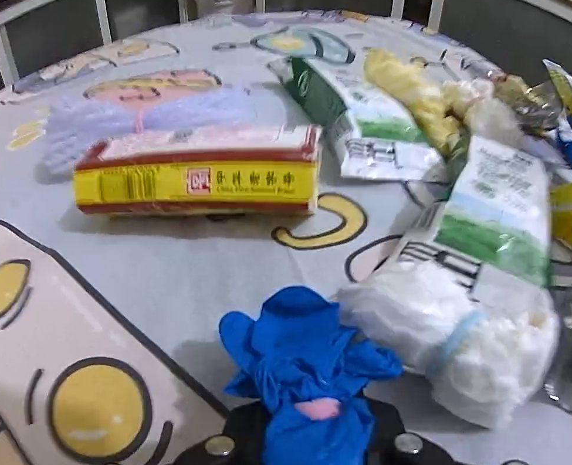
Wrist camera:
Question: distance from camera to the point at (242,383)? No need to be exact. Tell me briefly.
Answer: The depth of the point at (242,383) is 0.10 m.

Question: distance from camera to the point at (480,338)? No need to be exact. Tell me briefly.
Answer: The depth of the point at (480,338) is 0.10 m.

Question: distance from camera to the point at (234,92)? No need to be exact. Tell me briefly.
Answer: The depth of the point at (234,92) is 0.25 m.

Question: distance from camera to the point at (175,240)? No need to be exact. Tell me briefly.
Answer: The depth of the point at (175,240) is 0.18 m.

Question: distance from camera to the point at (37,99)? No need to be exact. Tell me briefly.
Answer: The depth of the point at (37,99) is 0.35 m.

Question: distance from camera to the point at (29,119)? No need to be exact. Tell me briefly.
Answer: The depth of the point at (29,119) is 0.31 m.

